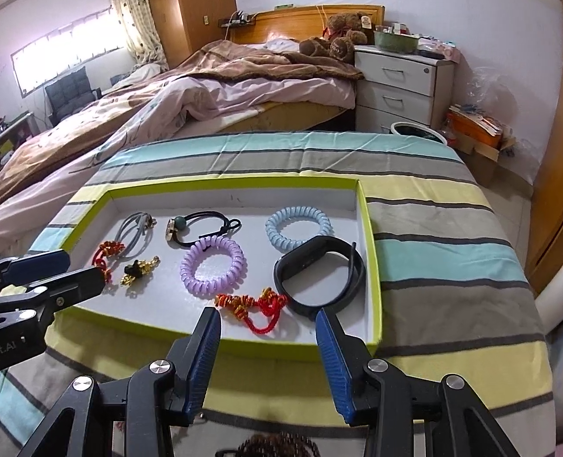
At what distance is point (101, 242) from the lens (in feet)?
0.82

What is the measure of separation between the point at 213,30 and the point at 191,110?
1813 millimetres

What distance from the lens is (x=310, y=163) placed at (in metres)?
0.32

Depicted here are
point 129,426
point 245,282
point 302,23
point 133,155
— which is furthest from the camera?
point 302,23

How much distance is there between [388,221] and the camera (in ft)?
0.77

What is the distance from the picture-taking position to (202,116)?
812mm

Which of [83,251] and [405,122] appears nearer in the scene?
[83,251]

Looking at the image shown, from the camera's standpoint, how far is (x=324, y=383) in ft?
0.46

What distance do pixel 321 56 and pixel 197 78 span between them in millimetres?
663

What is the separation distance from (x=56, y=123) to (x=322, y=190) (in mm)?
2692

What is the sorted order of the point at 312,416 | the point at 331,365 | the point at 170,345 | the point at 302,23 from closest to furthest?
the point at 331,365 < the point at 312,416 < the point at 170,345 < the point at 302,23

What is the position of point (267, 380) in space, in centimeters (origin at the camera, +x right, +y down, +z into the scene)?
(-0.7, 9.1, 14.3)

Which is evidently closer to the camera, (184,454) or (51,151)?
(184,454)

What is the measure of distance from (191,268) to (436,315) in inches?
7.46

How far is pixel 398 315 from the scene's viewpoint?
0.542 feet

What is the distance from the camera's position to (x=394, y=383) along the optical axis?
0.214ft

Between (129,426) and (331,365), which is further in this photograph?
(331,365)

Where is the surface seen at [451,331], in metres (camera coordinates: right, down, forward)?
(0.119, 0.068, 0.149)

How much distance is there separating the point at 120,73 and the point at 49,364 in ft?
9.95

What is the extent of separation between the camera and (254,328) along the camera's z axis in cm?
16.5

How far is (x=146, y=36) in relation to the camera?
1970 millimetres

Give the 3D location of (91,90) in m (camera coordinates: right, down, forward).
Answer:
(-1.793, -1.384, 1.855)

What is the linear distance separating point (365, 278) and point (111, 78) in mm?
3085
